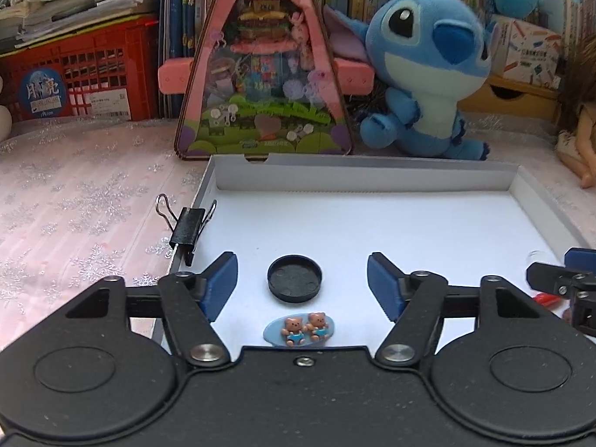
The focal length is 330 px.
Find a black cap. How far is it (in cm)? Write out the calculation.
Position in the image: (295, 279)
Edges: (267, 279), (322, 279)
Span in the image = 322 - 267 = 55 px
Physical span ≈ 3.4 cm
Distance from the camera = focal length × physical span / span in the image = 330 × 3.4 / 55 = 20.4 cm
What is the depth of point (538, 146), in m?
0.397
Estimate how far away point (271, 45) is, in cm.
28.7
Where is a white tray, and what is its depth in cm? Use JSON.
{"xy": [438, 219], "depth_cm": 25.5}
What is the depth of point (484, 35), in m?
0.289
